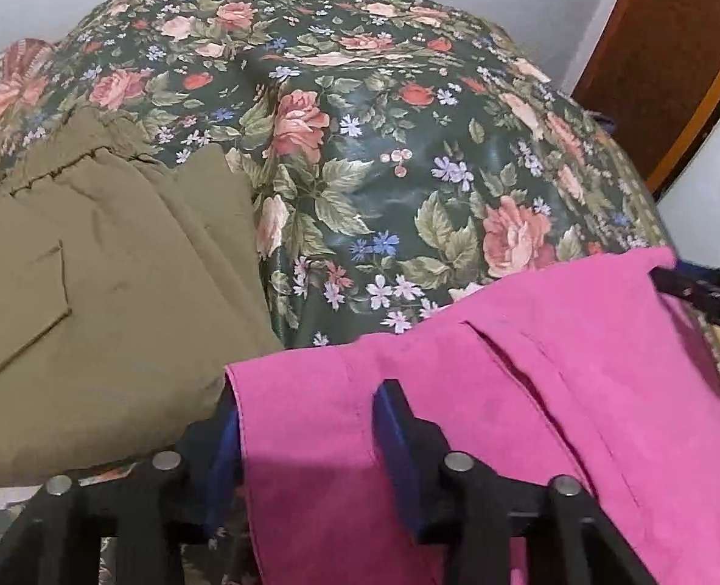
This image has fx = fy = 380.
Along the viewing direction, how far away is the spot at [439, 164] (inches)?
8.4 inches.

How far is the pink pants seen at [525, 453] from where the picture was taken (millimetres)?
100 millimetres.

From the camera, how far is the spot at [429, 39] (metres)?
0.338 metres.

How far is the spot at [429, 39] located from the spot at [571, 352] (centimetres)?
36.6 centimetres.

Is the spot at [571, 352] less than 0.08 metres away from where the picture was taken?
No.

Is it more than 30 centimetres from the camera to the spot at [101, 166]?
No.

